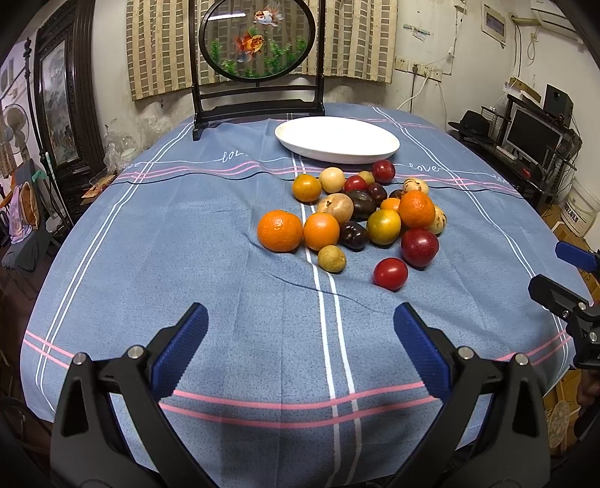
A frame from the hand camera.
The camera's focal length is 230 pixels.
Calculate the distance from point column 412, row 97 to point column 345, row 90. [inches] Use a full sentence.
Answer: The straight-line distance between point column 412, row 97 and point column 345, row 90 is 16.5 inches.
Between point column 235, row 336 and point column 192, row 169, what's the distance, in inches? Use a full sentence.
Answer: The estimated distance from point column 192, row 169 to point column 235, row 336 is 12.0 inches.
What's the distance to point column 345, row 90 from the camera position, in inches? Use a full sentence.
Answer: The distance from the camera to point column 345, row 90 is 42.3 inches.
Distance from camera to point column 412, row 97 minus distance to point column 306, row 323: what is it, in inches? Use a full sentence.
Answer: Point column 412, row 97 sits deeper in the scene than point column 306, row 323, by 35.0 inches.
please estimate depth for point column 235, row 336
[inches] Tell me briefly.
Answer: The camera depth at point column 235, row 336 is 6.5 inches.
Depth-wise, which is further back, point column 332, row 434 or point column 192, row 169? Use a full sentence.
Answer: Depth comparison of point column 332, row 434 and point column 192, row 169: the farther is point column 192, row 169.
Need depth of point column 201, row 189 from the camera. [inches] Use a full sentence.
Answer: Along the camera's viewing axis, point column 201, row 189 is 12.3 inches out.
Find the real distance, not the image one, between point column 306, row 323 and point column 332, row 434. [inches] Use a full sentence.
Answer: The direct distance between point column 306, row 323 and point column 332, row 434 works out to 3.7 inches.
